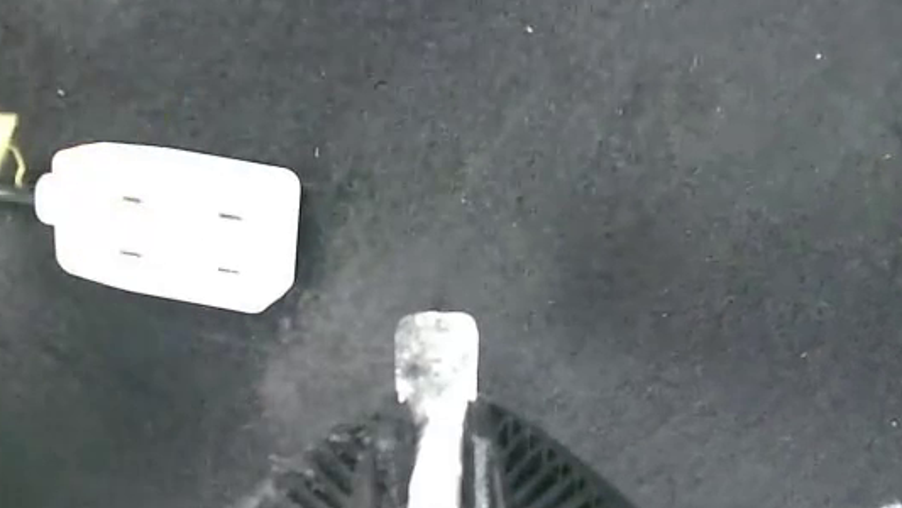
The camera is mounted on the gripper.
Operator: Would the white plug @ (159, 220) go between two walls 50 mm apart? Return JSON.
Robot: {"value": true}
